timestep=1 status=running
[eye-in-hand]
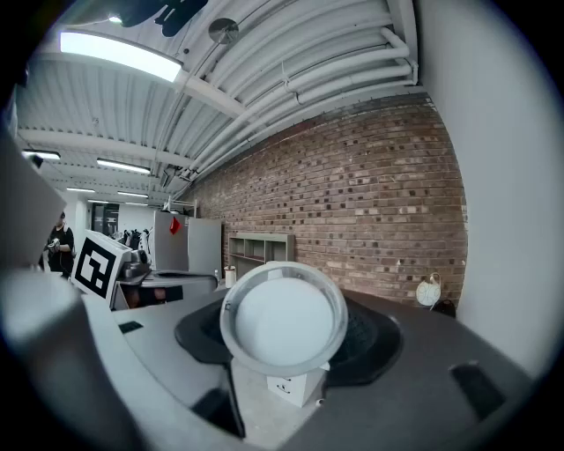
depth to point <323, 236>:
4 feet
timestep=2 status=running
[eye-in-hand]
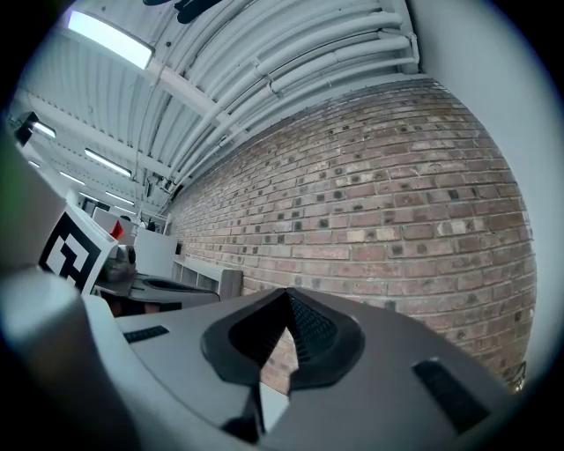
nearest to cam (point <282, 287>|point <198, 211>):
point <282, 287>
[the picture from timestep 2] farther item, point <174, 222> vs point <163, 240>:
point <174, 222>
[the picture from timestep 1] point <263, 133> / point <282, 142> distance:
1 foot
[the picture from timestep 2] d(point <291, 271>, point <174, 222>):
8 feet
